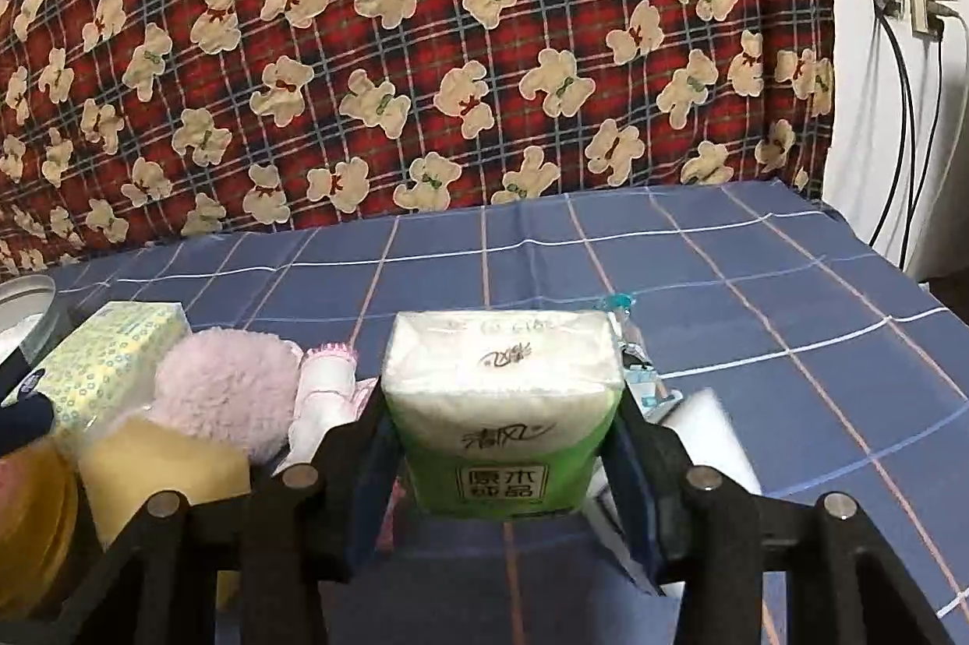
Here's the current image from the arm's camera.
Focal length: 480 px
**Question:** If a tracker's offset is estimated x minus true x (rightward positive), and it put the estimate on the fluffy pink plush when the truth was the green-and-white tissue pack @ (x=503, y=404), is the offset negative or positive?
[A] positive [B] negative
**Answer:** B

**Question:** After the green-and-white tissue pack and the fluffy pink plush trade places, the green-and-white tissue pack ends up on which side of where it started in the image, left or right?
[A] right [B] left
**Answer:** B

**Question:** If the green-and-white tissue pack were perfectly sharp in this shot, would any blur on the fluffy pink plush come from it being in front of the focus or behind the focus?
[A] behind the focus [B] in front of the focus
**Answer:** A

